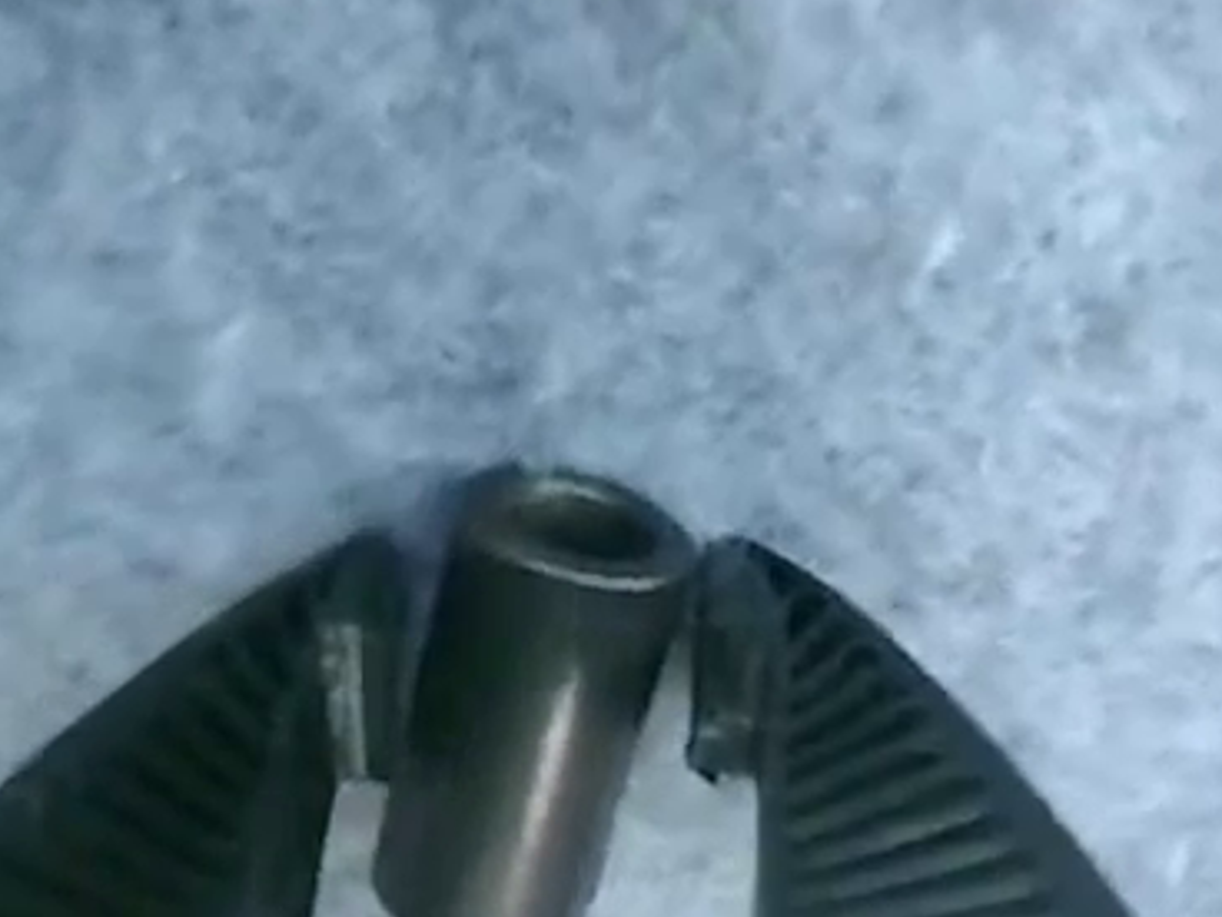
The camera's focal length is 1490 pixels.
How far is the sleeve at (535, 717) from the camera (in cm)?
11.2
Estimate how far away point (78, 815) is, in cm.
9.4
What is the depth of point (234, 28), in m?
0.108
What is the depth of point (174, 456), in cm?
11.6
